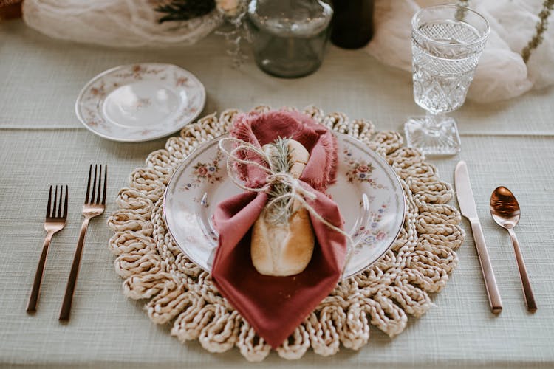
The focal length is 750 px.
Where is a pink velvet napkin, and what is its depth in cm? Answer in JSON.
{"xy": [243, 212], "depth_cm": 77.5}
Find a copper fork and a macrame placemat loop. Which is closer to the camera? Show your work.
Copper fork: pixel (89, 213), depth ≈ 86.0 cm
Macrame placemat loop: pixel (350, 295), depth ≈ 77.1 cm
Compare the depths: 77.1 < 86.0
Answer: macrame placemat loop
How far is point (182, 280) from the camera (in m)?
0.78
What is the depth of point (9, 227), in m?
0.85
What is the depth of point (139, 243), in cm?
80.9
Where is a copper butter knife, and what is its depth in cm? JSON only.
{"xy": [478, 232], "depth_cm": 83.2}
